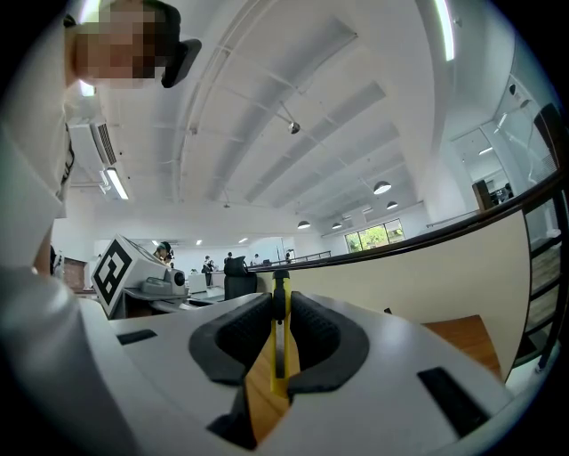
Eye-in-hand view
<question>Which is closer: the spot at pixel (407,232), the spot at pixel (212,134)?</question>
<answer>The closer one is the spot at pixel (212,134).</answer>
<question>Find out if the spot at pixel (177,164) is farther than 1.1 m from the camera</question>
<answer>yep</answer>
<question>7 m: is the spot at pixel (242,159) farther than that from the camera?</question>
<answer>nope</answer>
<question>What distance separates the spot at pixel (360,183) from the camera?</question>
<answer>Close to 4.76 m.</answer>
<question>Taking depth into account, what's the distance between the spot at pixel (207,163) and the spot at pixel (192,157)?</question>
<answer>About 0.46 m, straight-line.</answer>
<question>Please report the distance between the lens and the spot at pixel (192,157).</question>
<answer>The depth is 2.51 m.</answer>
